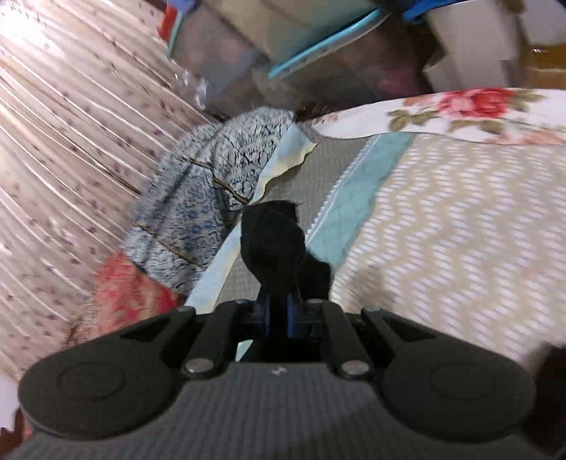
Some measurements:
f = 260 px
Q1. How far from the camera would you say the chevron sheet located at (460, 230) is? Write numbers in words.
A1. twenty centimetres

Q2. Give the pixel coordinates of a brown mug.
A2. not visible

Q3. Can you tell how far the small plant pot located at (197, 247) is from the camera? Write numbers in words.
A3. not in the image

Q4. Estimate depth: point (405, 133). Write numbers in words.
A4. thirty-three centimetres

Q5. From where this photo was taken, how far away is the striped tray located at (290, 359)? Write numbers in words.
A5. striped tray not visible

